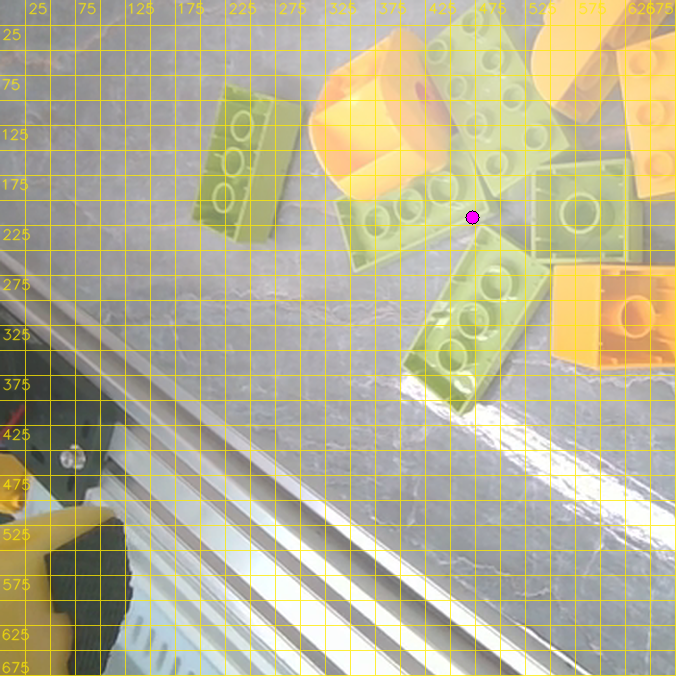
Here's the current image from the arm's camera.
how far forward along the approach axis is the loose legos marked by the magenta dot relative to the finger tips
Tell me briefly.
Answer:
Looks like 16.1 centimetres.
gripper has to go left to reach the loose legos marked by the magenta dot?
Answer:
No.
